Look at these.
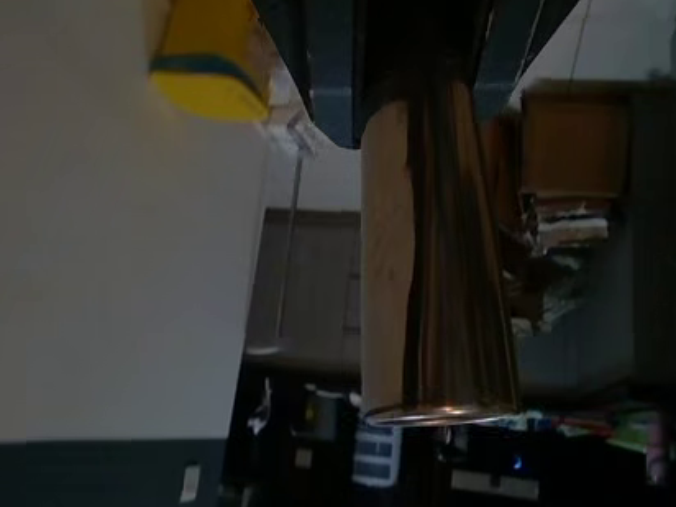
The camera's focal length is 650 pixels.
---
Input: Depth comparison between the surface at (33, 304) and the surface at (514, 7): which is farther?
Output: surface at (33, 304)
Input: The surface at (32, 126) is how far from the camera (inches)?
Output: 35.2
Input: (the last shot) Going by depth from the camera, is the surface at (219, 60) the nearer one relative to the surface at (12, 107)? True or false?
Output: False.
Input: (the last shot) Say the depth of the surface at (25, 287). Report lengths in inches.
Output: 35.6
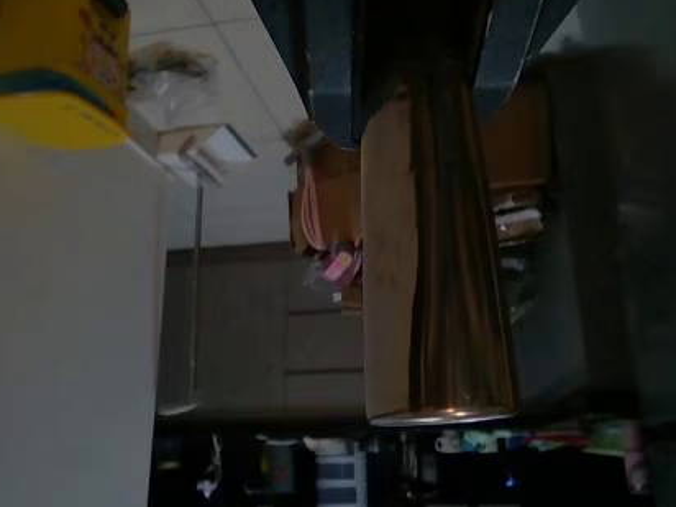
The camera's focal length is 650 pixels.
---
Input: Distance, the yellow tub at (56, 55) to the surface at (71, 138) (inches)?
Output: 6.3
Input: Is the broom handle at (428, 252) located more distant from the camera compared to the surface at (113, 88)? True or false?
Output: False.
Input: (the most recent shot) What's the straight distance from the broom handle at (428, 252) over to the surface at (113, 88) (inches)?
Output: 40.9
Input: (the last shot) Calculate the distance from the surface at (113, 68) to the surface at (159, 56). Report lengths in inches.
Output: 8.1
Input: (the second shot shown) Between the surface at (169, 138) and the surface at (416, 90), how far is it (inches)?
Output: 58.9
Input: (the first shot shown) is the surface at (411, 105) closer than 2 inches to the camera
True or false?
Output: False.
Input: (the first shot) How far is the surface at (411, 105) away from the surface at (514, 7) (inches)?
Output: 0.6
